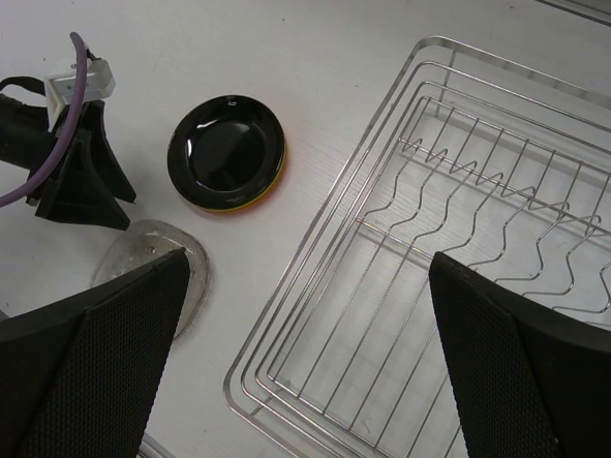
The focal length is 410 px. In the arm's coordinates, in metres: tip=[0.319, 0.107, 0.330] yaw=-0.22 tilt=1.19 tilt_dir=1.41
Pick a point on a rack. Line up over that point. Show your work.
Rack: at (488, 162)
Going straight down, the gripper lands at: (361, 313)
Offset right in the picture ≈ 0.152 m
Offset up in the picture ≈ 0.170 m
Picture right, in the arm's axes = (cos(yaw), sin(yaw)) = (cos(-0.22), sin(-0.22)) = (0.976, -0.218)
Picture up, in the arm's axes = (-sin(yaw), cos(yaw)) = (0.218, 0.976)
Move = offset right * picture right + offset up * picture up = 0.152 * (0.976, -0.218) + 0.170 * (0.218, 0.976) = (0.185, 0.133) m
Target = tip + move = (0.319, 0.107) + (0.185, 0.133) = (0.504, 0.240) m
Length of the move = sqrt(0.185^2 + 0.133^2) = 0.228 m
Lined up to begin with (within 0.02 m)? 0.228 >= 0.02, so no
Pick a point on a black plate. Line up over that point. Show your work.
Black plate: at (226, 148)
Going straight down, the gripper lands at: (361, 313)
Offset right in the picture ≈ -0.163 m
Offset up in the picture ≈ 0.202 m
Picture right, in the arm's axes = (cos(yaw), sin(yaw)) = (cos(-0.22), sin(-0.22)) = (0.976, -0.218)
Picture up, in the arm's axes = (-sin(yaw), cos(yaw)) = (0.218, 0.976)
Move = offset right * picture right + offset up * picture up = -0.163 * (0.976, -0.218) + 0.202 * (0.218, 0.976) = (-0.115, 0.233) m
Target = tip + move = (0.319, 0.107) + (-0.115, 0.233) = (0.204, 0.340) m
Length of the move = sqrt((-0.115)^2 + 0.233^2) = 0.260 m
Lined up to begin with (within 0.02 m)? 0.260 >= 0.02, so no
